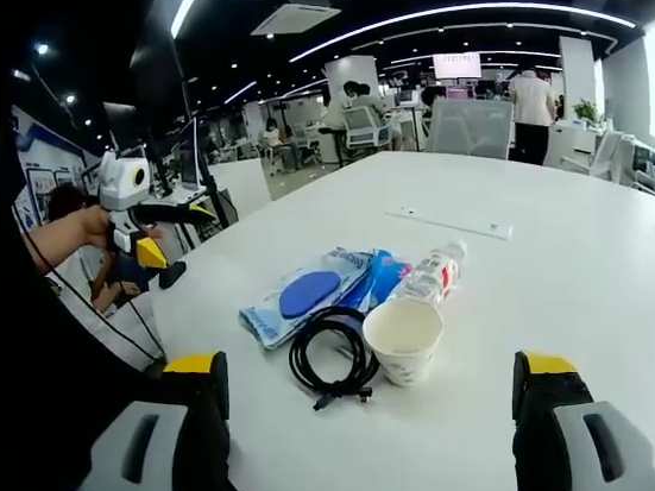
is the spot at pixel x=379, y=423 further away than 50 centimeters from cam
no
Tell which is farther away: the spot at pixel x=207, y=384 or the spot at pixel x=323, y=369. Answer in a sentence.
Of the spot at pixel x=207, y=384 and the spot at pixel x=323, y=369, the camera is farther from the spot at pixel x=323, y=369.
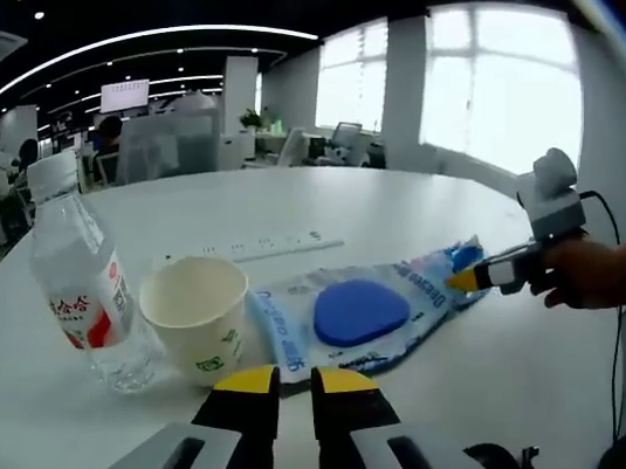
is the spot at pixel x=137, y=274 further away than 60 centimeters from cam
no
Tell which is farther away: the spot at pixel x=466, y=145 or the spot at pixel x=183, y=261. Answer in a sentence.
Of the spot at pixel x=466, y=145 and the spot at pixel x=183, y=261, the camera is farther from the spot at pixel x=466, y=145.
